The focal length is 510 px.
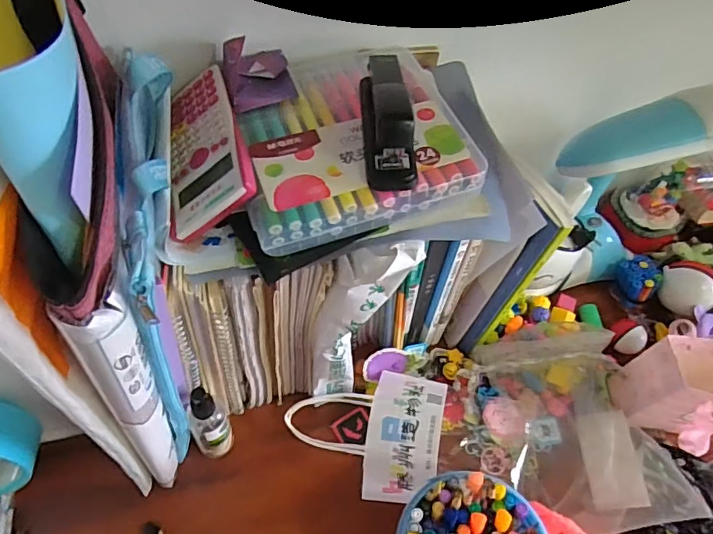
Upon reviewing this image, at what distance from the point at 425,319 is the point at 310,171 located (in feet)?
0.94

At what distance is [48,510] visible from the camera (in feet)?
1.73

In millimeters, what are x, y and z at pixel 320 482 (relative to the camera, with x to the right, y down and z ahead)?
(-40, 241, 567)

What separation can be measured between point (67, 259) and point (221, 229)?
0.434 ft

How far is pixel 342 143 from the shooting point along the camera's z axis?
0.41m

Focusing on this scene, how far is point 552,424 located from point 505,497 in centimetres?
19.7

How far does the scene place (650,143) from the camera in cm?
39.9

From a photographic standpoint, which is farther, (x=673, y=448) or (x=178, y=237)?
(x=673, y=448)

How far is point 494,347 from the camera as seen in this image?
628mm

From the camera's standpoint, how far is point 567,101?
0.66m

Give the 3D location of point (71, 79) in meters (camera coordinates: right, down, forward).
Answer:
(-0.146, -0.096, 0.259)

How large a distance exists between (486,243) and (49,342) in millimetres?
381

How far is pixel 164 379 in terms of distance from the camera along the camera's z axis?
404mm

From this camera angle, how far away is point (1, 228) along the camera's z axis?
266 mm

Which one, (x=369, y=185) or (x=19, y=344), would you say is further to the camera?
(x=369, y=185)

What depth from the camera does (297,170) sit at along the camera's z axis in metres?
0.39

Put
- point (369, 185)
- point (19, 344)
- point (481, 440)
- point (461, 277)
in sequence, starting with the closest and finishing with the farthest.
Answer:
point (19, 344) < point (369, 185) < point (461, 277) < point (481, 440)

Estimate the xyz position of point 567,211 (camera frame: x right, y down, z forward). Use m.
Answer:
(0.196, -0.051, 0.472)

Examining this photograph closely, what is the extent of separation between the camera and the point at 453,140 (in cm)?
41.1

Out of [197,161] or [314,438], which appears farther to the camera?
[314,438]

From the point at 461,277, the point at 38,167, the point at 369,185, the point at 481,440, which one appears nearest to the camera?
the point at 38,167

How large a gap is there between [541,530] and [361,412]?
230 millimetres

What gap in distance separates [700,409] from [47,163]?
0.64 m
